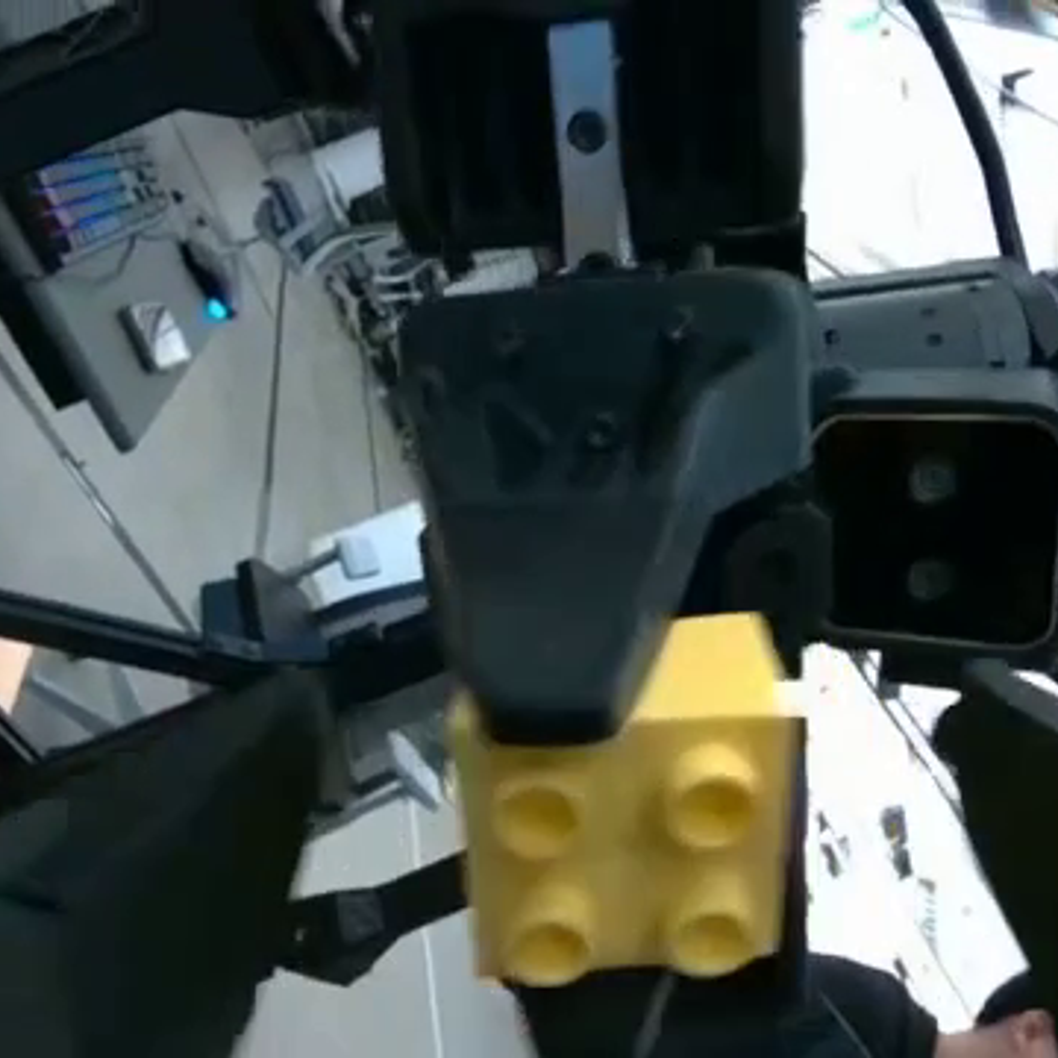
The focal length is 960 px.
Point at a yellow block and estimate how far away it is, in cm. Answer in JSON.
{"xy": [627, 833], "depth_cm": 8.9}
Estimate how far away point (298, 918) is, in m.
0.76
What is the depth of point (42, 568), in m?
2.27
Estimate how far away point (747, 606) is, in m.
0.17
